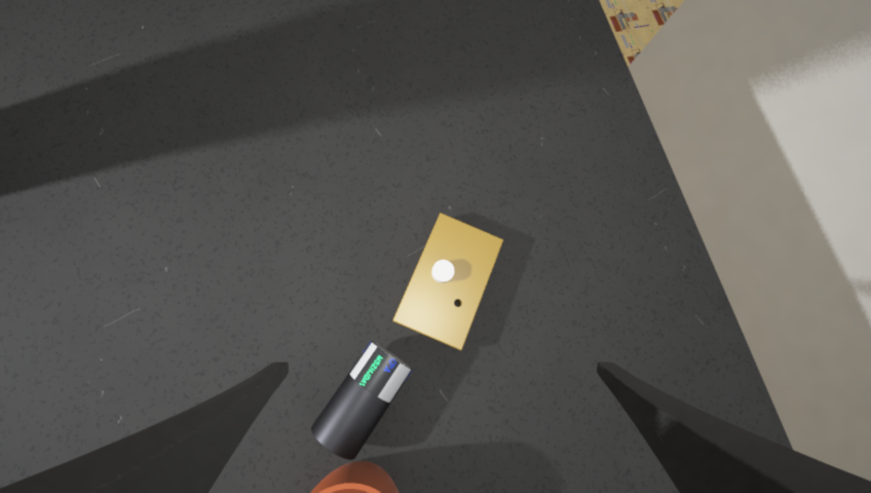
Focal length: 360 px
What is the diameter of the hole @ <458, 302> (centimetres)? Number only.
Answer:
0.6
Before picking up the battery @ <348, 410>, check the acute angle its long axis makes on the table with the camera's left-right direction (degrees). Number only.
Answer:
56
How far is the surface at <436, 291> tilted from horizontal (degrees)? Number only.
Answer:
0
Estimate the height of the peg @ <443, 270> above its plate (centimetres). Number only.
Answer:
0.8
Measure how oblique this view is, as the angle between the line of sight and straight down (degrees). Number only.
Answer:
15
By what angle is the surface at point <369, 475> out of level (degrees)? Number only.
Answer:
87
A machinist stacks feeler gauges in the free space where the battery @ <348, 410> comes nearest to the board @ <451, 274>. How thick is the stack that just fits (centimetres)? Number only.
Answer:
1.8
